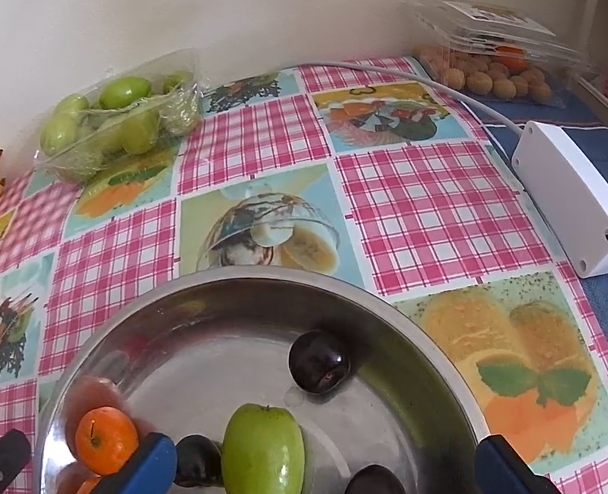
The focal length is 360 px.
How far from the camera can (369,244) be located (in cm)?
22.0

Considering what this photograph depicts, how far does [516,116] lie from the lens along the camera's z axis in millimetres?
298

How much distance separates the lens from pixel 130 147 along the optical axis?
315 mm

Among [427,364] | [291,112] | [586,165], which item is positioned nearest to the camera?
[427,364]

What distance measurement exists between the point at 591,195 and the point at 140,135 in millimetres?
357

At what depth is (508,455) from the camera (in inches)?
2.86

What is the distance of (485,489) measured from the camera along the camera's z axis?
0.076 meters

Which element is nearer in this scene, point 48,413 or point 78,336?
point 48,413

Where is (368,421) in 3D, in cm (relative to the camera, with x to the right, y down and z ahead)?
(3.0, 8.2, 15.4)

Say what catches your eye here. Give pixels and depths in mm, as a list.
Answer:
- steel bowl [222, 291]: 181 mm
- long green fruit [263, 466]: 121 mm
- white box [574, 199]: 185 mm

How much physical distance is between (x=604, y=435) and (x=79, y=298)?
35.6 cm

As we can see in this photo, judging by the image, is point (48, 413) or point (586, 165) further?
point (586, 165)

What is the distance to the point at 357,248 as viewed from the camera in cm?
21.9

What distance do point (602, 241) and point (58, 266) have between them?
1.311 feet

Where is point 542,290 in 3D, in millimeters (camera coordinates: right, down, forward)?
(144, 19, 183)

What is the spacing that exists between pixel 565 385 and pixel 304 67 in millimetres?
396

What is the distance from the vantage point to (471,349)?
6.66 inches

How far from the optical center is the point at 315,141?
0.287 metres
